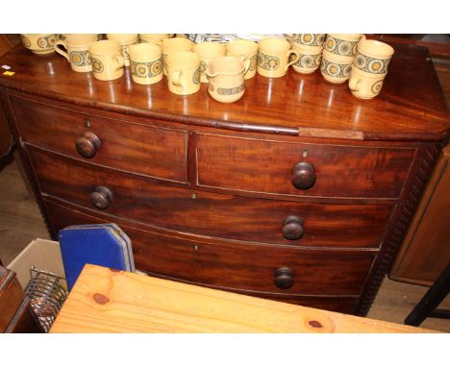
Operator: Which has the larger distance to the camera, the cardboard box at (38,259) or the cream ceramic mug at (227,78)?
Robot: The cardboard box
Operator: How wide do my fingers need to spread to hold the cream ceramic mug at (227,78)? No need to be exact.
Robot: 10 centimetres
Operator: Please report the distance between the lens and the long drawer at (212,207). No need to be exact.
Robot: 155 centimetres
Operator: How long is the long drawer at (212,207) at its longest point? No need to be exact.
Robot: 87 centimetres
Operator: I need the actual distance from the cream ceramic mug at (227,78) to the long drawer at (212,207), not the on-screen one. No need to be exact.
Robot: 34 centimetres
